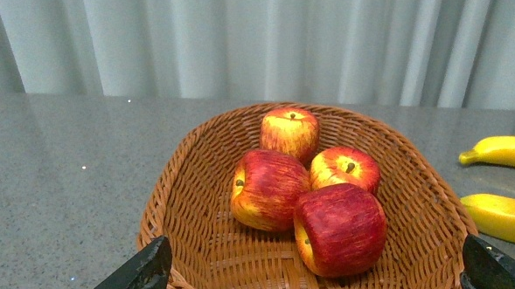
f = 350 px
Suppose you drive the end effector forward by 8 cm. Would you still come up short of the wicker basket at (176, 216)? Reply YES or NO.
YES
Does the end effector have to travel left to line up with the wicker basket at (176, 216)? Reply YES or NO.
YES
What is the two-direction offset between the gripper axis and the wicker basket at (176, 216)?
left by 8.9 cm, then down by 9.9 cm
